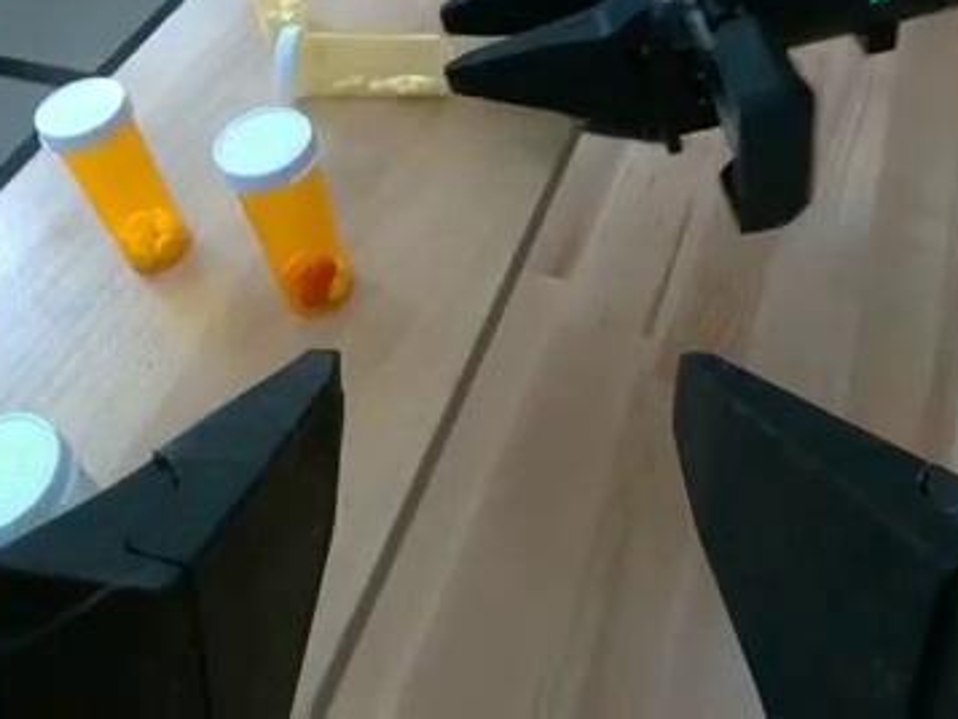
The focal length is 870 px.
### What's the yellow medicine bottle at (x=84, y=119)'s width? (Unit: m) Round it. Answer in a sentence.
A gripper closing on the yellow medicine bottle at (x=84, y=119) needs an opening of about 0.02 metres.

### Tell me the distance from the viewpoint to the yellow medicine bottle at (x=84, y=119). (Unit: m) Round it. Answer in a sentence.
From the lens, the yellow medicine bottle at (x=84, y=119) is about 0.24 metres away.

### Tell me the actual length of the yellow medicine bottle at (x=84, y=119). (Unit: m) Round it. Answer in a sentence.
The real-world length of the yellow medicine bottle at (x=84, y=119) comes to approximately 0.06 metres.

